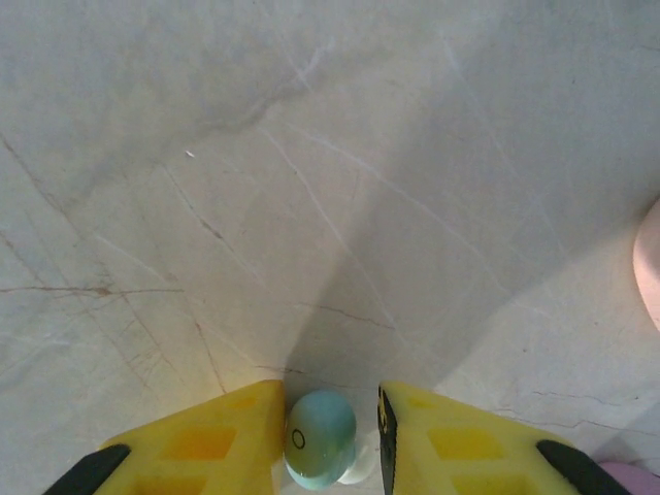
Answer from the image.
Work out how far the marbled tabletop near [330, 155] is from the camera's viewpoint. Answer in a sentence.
The marbled tabletop near [330, 155] lies at roughly 3.1 in from the camera.
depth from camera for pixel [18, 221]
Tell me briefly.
In camera coordinates, pixel [18, 221] has a depth of 2.7 in.
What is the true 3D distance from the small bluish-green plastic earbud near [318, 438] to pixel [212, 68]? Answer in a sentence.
The estimated distance from pixel [212, 68] to the small bluish-green plastic earbud near [318, 438] is 2.9 in.
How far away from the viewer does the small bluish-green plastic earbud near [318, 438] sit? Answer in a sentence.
Along the camera's viewing axis, the small bluish-green plastic earbud near [318, 438] is 3.3 in out.
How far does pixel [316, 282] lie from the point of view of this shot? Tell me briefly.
The image puts pixel [316, 282] at a depth of 3.4 in.
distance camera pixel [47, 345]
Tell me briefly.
The z-distance from the camera to pixel [47, 345] is 3.0 in.
